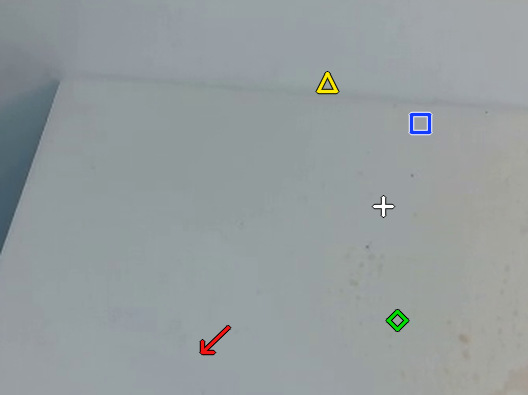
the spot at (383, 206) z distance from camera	21.3in.
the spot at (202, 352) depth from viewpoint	17.2in.
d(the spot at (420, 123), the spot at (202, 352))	9.8in.
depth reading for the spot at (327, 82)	24.5in.
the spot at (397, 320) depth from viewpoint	18.4in.
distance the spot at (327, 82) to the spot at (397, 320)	8.1in.
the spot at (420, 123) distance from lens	24.2in.
